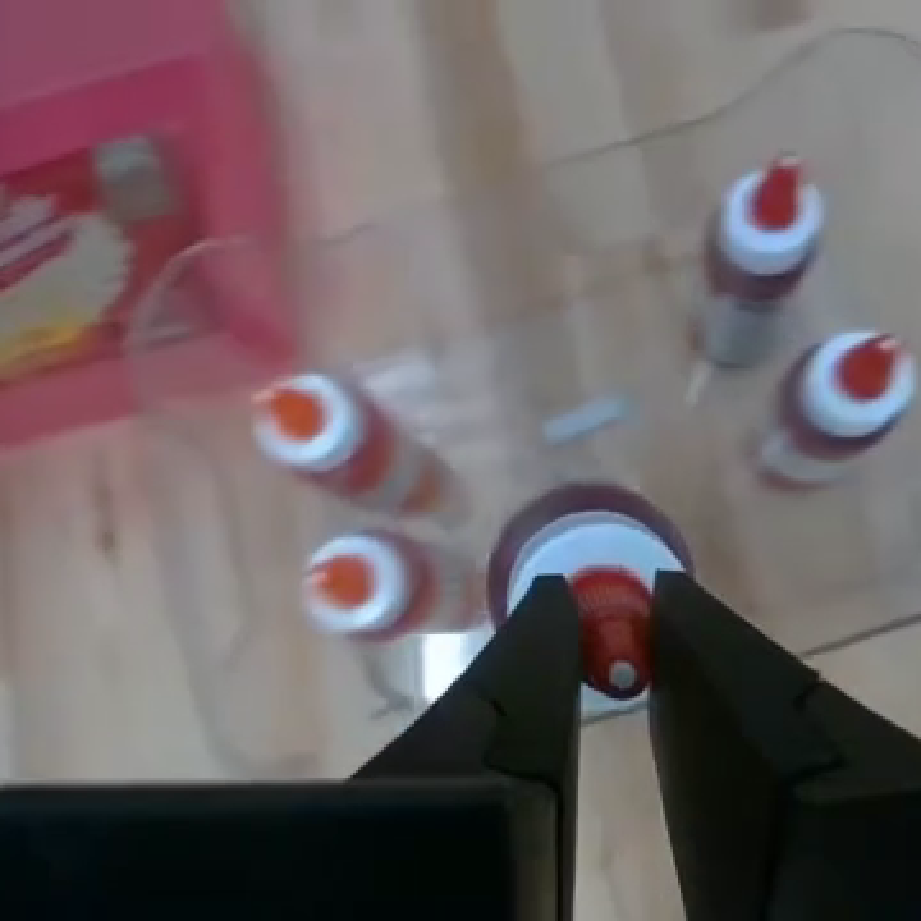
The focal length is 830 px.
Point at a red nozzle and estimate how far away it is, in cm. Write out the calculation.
Location: (779, 188)
Edge pixels: (776, 159), (776, 228)
Apparent size = 228 − 159 = 69 px
Actual size ≈ 1.9 cm
Depth = focal length × actual size ÷ apparent size = 830 × 1.9 ÷ 69 = 22.9 cm
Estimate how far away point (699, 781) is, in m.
0.08
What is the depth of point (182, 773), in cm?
32.8
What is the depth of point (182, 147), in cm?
37.8
